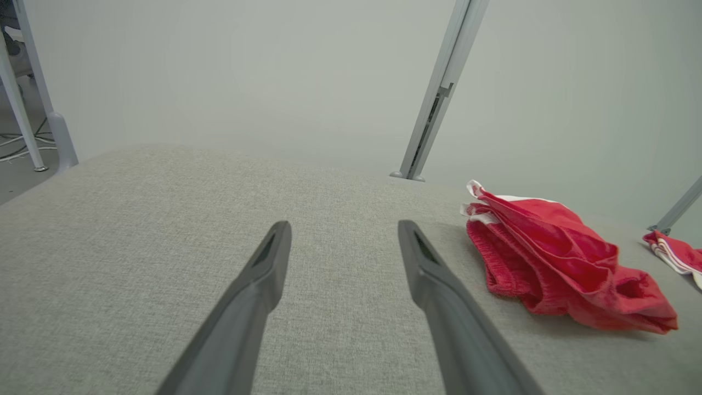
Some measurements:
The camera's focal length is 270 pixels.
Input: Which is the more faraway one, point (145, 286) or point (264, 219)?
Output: Point (264, 219).
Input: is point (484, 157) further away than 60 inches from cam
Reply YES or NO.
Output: NO.
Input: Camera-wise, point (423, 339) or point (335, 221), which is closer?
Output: Point (423, 339).
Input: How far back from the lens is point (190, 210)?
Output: About 10.5 inches.
